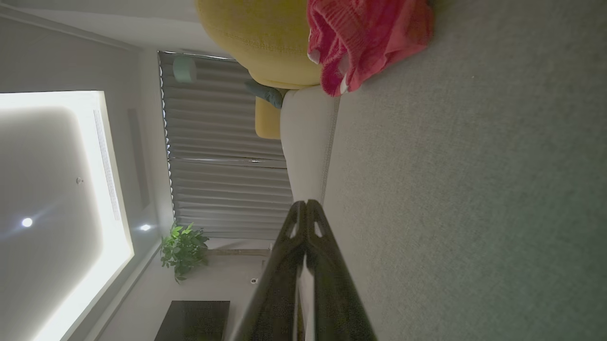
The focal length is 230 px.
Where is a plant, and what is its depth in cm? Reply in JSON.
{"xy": [184, 246], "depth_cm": 338.4}
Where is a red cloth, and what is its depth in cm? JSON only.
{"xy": [367, 32], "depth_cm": 16.3}
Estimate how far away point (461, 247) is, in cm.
13.5
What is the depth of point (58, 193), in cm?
208.7
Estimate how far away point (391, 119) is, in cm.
20.8
